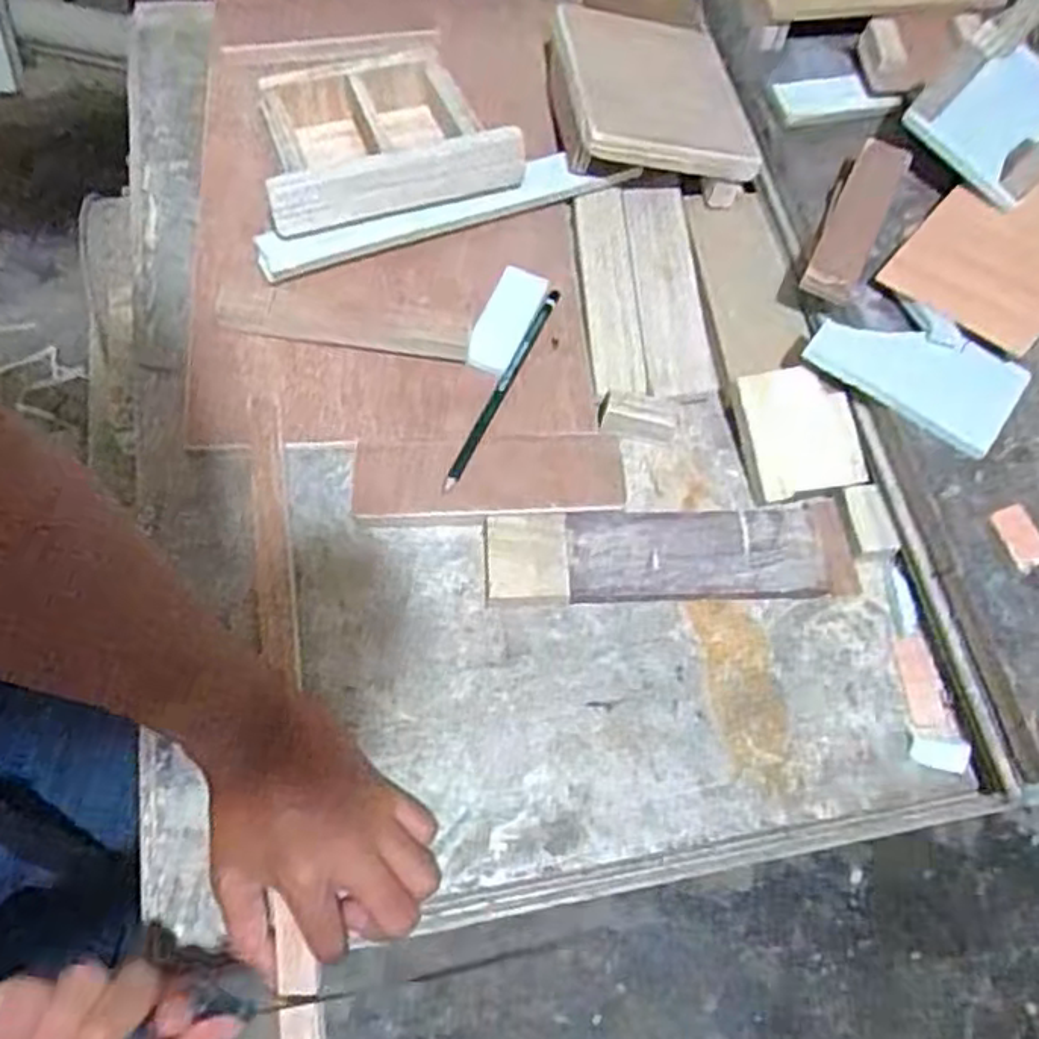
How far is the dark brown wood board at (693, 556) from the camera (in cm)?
51.9
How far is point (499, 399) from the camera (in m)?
0.55
